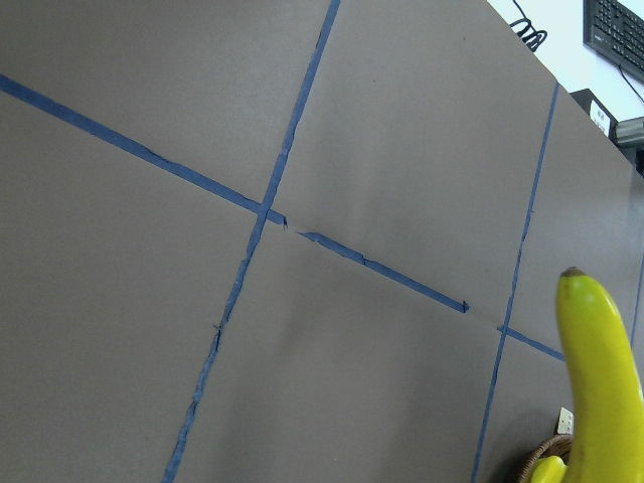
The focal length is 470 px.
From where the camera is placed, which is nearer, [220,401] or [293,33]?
[220,401]

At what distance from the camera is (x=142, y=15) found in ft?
1.19

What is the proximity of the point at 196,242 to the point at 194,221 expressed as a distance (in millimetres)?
17

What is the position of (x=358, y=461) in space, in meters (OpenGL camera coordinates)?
(0.037, -0.223, -0.480)

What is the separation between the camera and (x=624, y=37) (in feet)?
3.53

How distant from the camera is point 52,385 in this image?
323 mm

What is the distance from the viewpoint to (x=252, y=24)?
0.42 metres

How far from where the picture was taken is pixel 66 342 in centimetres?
32.8

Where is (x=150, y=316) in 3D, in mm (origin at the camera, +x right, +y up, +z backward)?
(-133, -56, -362)

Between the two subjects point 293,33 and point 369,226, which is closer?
point 293,33

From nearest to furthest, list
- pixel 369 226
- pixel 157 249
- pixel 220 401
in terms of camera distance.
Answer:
pixel 157 249 → pixel 220 401 → pixel 369 226

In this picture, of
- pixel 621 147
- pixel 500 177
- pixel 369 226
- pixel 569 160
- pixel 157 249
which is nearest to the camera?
pixel 157 249

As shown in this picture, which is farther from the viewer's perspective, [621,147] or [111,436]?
[621,147]

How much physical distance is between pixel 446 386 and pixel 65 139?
1.543 feet

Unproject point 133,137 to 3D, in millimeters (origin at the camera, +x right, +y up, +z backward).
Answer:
(-144, 82, -357)

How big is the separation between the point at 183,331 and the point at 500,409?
451 millimetres

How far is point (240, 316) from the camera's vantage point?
1.333ft

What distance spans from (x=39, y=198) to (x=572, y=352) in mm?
333

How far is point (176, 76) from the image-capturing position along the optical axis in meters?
0.38

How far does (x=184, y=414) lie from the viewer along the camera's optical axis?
37.6 centimetres

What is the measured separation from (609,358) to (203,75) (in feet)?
1.15

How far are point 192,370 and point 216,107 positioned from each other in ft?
0.72

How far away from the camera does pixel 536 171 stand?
0.68 m
